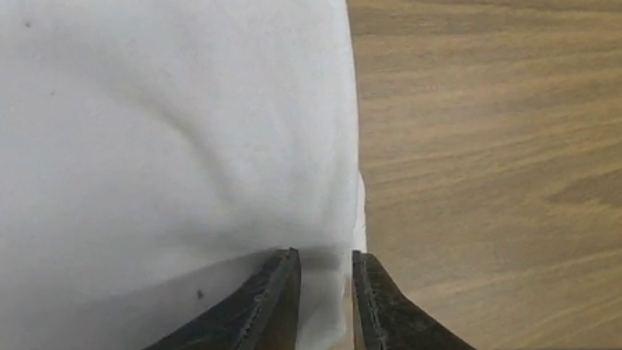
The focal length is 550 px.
(1) Estimate the left/right move needed to align the gripper with the cream-white cloth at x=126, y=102.
(1) right 5.0 cm
(2) left 5.0 cm
Solution: (2) left 5.0 cm
(2) What is the depth gap between the gripper fingertips and the cream-white cloth, along the approach direction only?
Solution: 2.5 cm.
